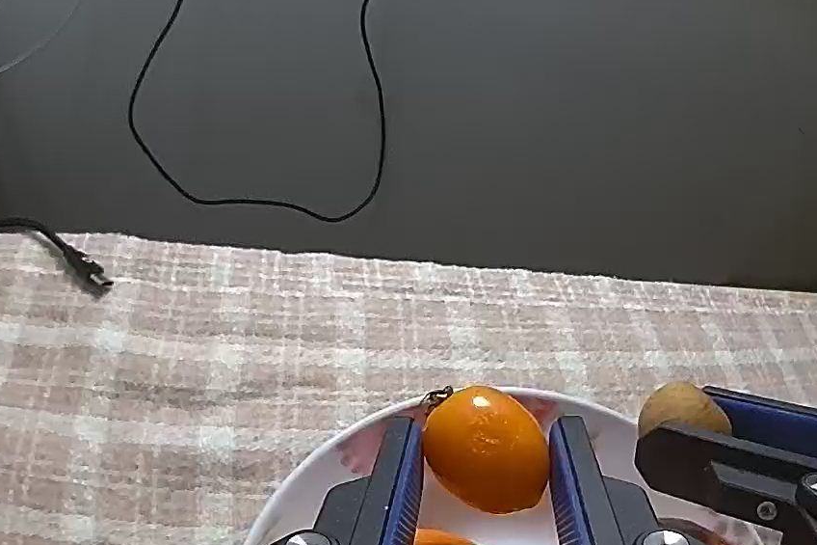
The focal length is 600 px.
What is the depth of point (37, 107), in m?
0.390
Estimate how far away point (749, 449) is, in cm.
12.7
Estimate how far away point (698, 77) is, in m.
0.546
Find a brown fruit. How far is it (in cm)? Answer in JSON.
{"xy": [676, 408], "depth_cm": 15.0}
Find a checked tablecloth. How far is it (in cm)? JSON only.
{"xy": [16, 394], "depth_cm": 16.5}
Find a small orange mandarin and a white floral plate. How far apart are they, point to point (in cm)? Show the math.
Small orange mandarin: pixel (488, 449), depth ≈ 11.1 cm
White floral plate: pixel (305, 490), depth ≈ 15.5 cm
Gap in the image plane ≈ 5.8 cm
Depth gap = 15.5 - 11.1 = 4.4 cm
Distance = √(gap in the image plane² + depth gap²) = √(5.8² + 4.4²) = 7.3 cm
